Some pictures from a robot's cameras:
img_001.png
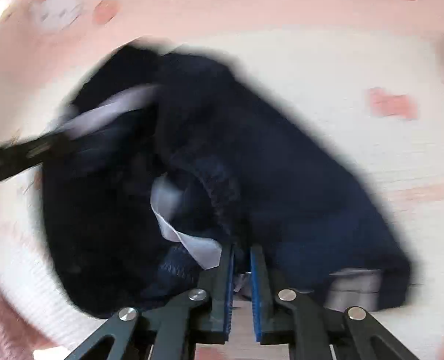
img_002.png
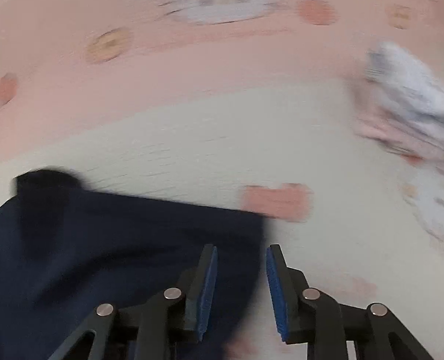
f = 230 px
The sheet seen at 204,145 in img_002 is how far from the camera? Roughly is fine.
0.23 m

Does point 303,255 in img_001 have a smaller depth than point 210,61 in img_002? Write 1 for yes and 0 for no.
1

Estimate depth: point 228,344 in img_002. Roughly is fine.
0.14 m

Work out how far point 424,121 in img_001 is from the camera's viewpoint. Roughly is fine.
0.15 m

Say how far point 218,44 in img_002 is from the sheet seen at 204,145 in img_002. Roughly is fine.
0.21 m

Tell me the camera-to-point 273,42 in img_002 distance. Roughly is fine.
0.32 m

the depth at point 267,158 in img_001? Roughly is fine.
0.14 m

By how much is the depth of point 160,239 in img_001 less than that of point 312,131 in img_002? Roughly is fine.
0.10 m

